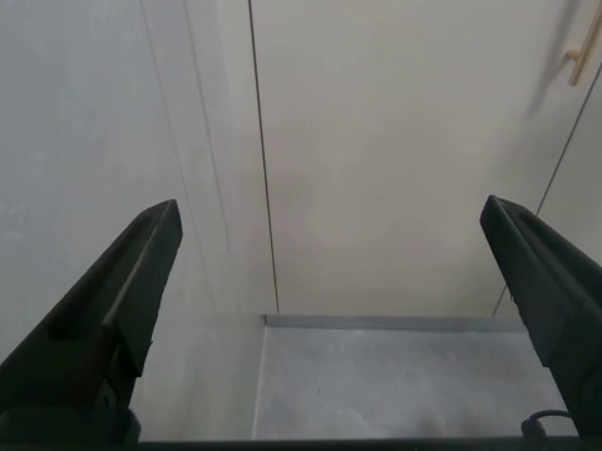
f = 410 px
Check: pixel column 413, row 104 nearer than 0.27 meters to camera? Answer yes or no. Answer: No
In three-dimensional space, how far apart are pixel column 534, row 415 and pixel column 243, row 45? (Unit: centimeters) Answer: 73.5 centimeters
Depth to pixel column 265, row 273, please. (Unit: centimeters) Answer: 66.2 centimeters
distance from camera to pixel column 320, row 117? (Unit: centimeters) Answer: 49.2 centimeters
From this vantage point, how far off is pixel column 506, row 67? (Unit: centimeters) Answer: 45.6 centimeters
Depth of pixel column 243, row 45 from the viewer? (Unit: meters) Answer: 0.435 meters
